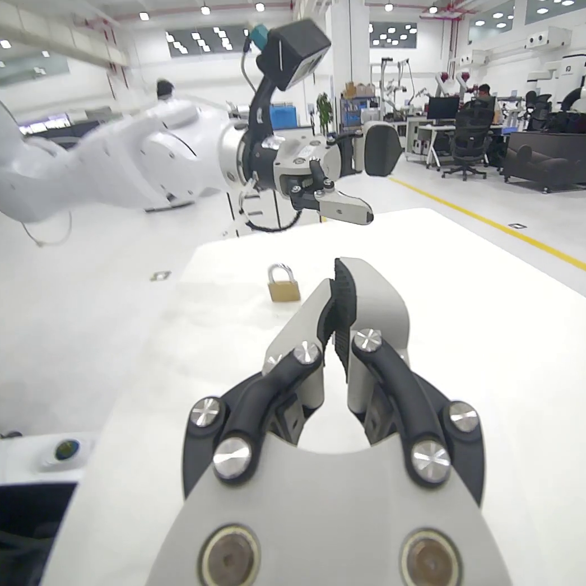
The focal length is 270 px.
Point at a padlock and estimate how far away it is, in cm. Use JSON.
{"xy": [285, 289], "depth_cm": 40.1}
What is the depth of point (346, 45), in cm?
458.8
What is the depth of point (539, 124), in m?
3.488
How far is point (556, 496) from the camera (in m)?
0.166
